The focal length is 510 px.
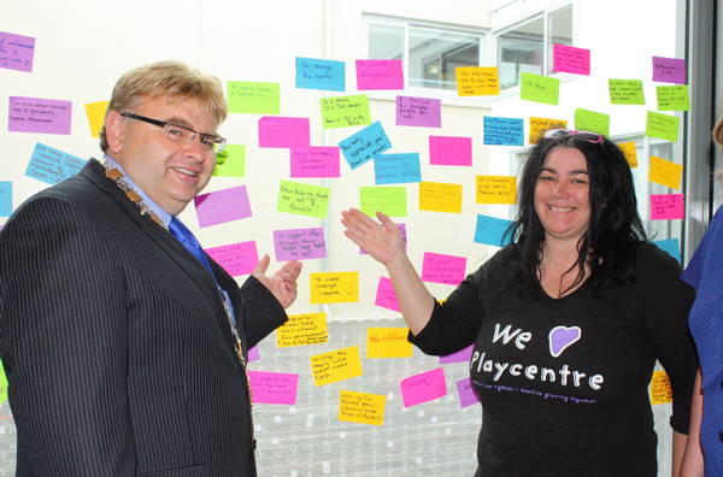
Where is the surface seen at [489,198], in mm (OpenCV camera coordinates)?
(461, -145, 1847)

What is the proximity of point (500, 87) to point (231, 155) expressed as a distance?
0.98 m

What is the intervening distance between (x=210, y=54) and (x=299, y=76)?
0.91ft

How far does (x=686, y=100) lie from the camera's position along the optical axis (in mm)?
2045

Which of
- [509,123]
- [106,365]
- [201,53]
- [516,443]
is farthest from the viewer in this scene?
[509,123]

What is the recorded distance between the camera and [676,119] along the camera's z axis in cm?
207

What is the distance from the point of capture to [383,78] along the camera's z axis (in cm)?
170

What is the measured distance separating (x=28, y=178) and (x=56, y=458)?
0.95 metres

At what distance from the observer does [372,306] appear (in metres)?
1.74

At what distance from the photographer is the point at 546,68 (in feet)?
6.31

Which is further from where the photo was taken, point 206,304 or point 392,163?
point 392,163

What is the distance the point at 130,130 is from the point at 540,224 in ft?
3.67

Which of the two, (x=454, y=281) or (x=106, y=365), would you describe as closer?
(x=106, y=365)

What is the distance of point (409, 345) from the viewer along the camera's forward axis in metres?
1.78

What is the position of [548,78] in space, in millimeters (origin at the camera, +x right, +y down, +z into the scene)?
(686, -584, 1882)

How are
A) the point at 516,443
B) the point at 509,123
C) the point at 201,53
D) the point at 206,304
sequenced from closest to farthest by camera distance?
the point at 206,304, the point at 516,443, the point at 201,53, the point at 509,123

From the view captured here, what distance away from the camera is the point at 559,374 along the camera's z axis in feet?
4.07

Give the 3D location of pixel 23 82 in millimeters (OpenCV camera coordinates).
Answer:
(-933, -431, 1420)

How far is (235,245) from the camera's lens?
1.60m

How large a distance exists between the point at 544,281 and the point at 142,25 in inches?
54.1

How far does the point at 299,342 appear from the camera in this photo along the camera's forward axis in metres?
1.67

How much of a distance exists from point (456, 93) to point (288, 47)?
0.59 m

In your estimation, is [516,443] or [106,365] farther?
[516,443]
